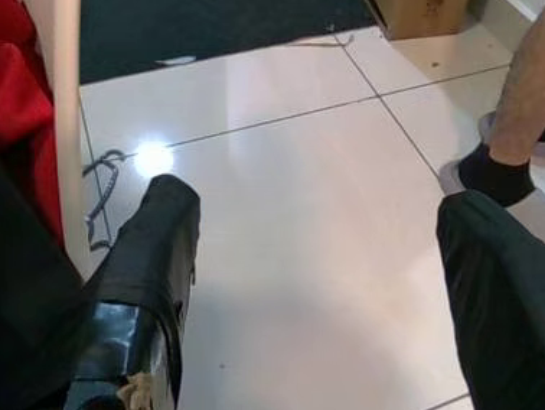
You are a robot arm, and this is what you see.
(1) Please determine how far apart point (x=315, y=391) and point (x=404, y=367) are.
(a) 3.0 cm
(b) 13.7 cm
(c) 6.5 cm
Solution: b
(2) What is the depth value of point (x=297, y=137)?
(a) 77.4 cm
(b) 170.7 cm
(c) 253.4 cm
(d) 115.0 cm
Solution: d
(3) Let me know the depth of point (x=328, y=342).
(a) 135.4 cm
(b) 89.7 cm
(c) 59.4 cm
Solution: b
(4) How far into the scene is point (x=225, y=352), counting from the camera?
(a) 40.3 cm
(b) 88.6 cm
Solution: b
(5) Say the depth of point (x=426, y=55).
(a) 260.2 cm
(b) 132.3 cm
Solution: b
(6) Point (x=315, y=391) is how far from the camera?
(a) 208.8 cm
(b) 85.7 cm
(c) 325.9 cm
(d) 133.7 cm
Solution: b
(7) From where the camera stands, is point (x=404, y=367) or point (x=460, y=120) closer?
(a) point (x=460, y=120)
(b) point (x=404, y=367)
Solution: b
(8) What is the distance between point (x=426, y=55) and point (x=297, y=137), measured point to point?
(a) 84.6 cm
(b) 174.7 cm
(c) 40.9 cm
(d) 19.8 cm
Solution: c
